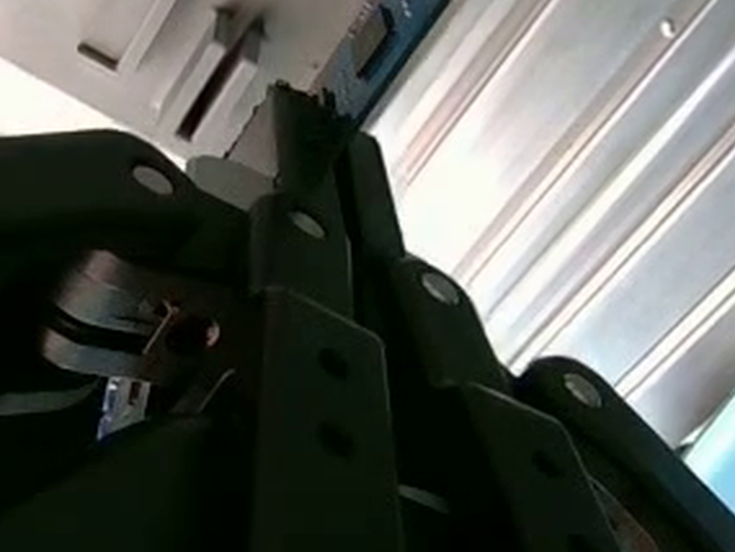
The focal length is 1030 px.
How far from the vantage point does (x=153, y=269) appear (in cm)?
11.0

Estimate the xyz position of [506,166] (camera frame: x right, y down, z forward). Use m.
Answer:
(0.044, -0.035, 0.335)

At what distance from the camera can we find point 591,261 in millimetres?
358

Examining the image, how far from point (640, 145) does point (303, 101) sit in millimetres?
198

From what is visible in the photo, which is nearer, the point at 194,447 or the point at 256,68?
the point at 194,447

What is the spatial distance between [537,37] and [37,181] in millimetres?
233

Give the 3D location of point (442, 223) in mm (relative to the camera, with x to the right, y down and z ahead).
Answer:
(24, -18, 346)

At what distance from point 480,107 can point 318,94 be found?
0.534 ft

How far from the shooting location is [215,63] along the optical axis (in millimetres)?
279

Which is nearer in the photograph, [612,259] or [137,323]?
[137,323]

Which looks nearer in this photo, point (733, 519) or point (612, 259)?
point (733, 519)

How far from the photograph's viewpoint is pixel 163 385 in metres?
0.114

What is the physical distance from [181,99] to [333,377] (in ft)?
0.676

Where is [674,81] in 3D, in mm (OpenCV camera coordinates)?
(92, -60, 322)

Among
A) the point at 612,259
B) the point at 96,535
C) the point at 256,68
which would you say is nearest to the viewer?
the point at 96,535

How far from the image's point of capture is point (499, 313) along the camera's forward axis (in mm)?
369

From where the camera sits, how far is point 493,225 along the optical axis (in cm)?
34.8

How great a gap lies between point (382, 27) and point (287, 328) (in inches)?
3.09

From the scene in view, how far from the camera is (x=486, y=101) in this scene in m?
0.321

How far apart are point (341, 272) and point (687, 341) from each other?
0.283 metres

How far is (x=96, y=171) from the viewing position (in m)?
0.110

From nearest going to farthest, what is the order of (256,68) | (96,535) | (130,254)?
(96,535)
(130,254)
(256,68)

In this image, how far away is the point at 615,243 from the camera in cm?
35.4
